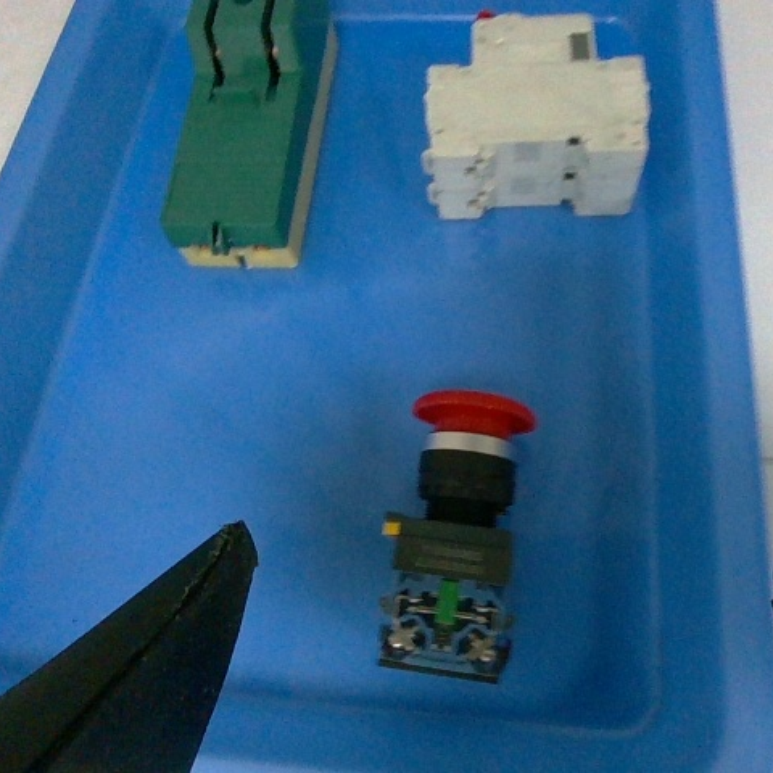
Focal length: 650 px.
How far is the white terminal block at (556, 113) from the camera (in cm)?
22.4
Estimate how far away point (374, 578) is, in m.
0.20
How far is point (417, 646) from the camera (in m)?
0.17
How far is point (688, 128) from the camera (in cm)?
22.8
